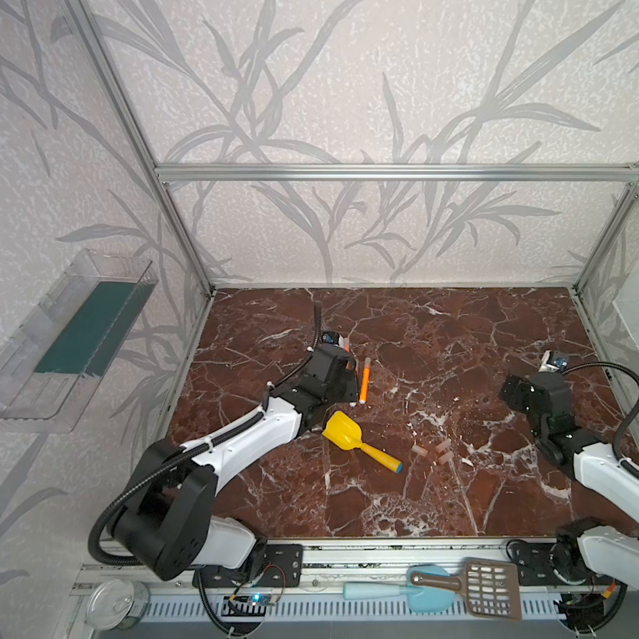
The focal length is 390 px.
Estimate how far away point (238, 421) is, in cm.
54.2
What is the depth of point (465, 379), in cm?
103.5
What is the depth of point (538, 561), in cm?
75.1
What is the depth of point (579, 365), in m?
0.739
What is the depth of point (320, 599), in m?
0.720
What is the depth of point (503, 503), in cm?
83.5
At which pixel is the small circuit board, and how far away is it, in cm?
(255, 603), 71.4 cm
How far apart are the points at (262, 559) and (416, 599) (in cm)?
28.9
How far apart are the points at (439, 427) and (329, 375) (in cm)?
37.8
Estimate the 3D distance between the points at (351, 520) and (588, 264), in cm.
99.4
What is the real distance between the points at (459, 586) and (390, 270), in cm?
83.7
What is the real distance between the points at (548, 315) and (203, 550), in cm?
103.7
